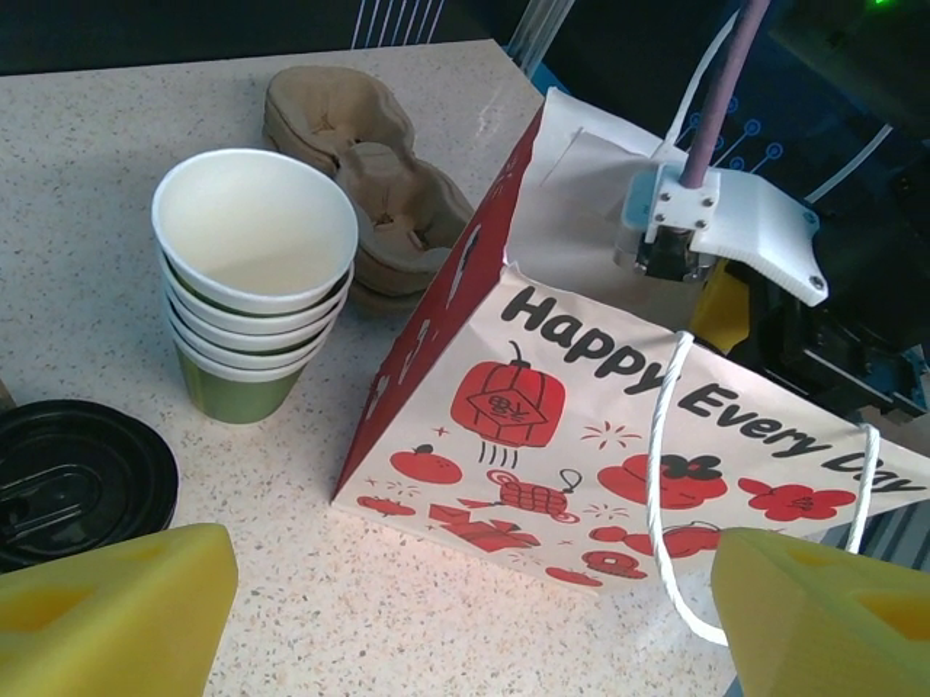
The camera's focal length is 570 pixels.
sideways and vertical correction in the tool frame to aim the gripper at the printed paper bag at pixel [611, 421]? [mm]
Shift 55 millimetres to the right and 56 millimetres down.
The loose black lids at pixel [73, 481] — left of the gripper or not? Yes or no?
Yes
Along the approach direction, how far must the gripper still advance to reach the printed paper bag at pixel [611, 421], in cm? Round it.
12 centimetres forward.
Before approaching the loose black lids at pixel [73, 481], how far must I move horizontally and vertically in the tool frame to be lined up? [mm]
The sideways and vertical offset from the gripper's axis to the loose black lids at pixel [73, 481] is 204 millimetres to the left and 118 millimetres down.
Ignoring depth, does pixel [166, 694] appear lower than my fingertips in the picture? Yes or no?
Yes.
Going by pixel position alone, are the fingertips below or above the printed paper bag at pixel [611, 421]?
The fingertips appear below the printed paper bag at pixel [611, 421] in the photo.
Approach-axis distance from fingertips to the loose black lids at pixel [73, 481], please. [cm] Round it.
Roughly 15 centimetres ahead of the tips.
